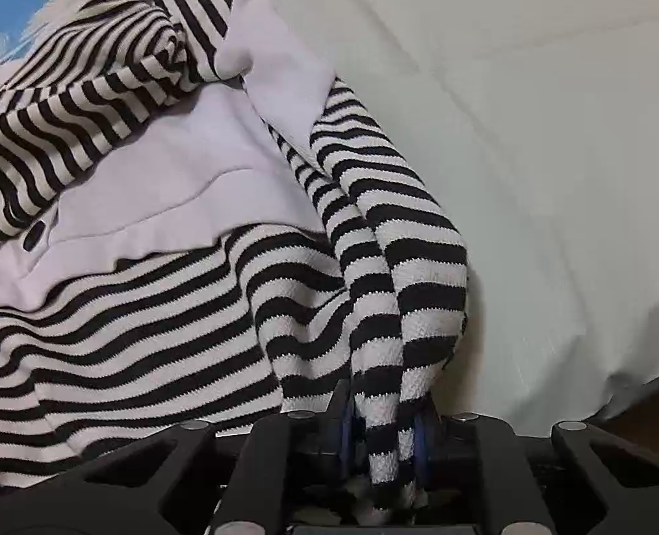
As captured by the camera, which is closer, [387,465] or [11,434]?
[387,465]

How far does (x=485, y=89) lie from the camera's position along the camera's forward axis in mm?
227

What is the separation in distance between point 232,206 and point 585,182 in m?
0.15

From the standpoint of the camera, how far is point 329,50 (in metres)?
0.27

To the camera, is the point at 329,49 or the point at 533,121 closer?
the point at 533,121

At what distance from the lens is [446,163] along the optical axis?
0.21 m

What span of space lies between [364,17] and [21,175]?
230 mm

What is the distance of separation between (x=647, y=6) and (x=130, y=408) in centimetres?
37.0

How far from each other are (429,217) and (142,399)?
12.9 centimetres

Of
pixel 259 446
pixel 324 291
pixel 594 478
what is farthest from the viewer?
pixel 324 291

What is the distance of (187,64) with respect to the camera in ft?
0.86

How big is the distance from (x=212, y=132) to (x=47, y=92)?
0.12m

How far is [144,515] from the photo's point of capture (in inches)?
2.34

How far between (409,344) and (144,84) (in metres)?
0.22

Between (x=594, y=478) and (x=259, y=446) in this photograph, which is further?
(x=259, y=446)

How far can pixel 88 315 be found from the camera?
0.20 metres

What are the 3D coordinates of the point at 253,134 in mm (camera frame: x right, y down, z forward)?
(-38, -65, 232)

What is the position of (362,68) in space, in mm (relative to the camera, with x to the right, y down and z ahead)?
(16, -110, 254)

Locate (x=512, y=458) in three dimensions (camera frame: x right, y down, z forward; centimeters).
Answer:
(3.1, 3.3, 7.5)

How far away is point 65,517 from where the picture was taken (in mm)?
56

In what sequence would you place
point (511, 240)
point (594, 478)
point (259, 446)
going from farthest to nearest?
1. point (511, 240)
2. point (259, 446)
3. point (594, 478)

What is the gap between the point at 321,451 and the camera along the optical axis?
9.1cm

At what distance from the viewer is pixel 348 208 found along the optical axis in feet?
0.49
